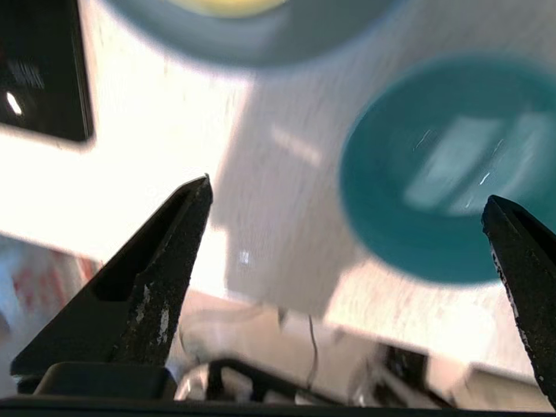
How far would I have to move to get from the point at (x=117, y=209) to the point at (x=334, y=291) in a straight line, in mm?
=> About 175 millimeters.
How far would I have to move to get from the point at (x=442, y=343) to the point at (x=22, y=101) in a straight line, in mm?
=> About 342 millimeters.
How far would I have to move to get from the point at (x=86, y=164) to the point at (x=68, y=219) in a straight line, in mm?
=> About 57 millimeters.
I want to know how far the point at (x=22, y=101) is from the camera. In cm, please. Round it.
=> About 27 centimeters.
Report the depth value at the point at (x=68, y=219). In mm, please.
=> About 315 millimeters.
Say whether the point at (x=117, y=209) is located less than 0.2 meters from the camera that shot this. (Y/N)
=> N.
